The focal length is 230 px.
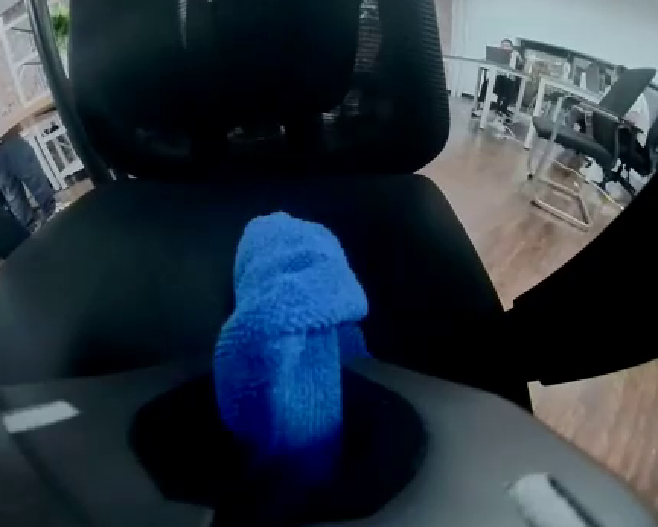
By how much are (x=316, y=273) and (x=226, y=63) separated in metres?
0.220

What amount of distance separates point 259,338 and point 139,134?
0.329 metres

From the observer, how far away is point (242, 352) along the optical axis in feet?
0.219

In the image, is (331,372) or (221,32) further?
(221,32)

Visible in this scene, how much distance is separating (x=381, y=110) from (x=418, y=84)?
0.043 m

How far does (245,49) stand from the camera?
14.4 centimetres

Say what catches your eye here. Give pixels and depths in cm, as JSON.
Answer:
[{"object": "cloth", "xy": [290, 326], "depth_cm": 6.7}]

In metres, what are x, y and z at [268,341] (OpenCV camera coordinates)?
(-0.017, 0.024, 0.066)

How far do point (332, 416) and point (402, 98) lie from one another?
24.8 centimetres

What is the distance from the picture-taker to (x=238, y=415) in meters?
0.068

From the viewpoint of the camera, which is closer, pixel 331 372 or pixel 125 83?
pixel 331 372

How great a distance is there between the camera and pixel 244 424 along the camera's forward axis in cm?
6.8

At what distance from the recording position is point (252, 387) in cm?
6.7

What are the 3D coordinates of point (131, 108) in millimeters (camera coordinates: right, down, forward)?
(-231, -183, 175)

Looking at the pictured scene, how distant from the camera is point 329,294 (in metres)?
0.077

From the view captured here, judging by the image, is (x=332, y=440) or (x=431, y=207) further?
(x=431, y=207)

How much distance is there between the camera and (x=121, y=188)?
0.227 m

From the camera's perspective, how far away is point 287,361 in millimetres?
66
